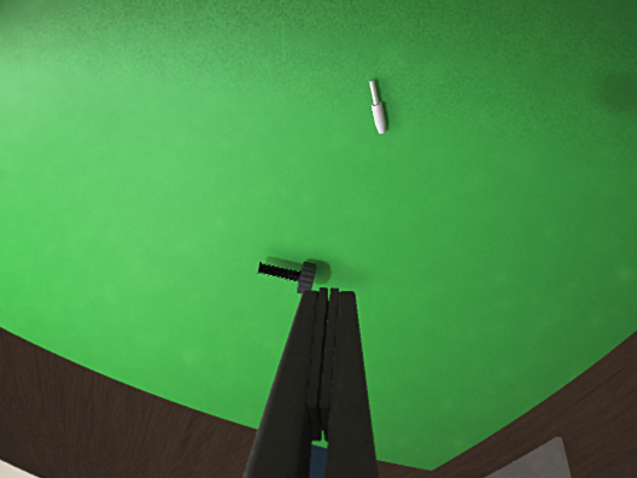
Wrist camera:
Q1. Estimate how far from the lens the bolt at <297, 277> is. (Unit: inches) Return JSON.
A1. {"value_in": 15.9}

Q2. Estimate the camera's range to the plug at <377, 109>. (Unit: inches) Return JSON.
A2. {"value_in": 12.2}

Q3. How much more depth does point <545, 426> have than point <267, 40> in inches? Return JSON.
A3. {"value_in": 64.5}

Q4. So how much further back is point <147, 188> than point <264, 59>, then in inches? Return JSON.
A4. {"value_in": 3.1}

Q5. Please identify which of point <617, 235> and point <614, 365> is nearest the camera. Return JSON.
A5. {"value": "point <617, 235>"}

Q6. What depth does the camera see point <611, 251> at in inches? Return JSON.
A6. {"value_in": 14.9}

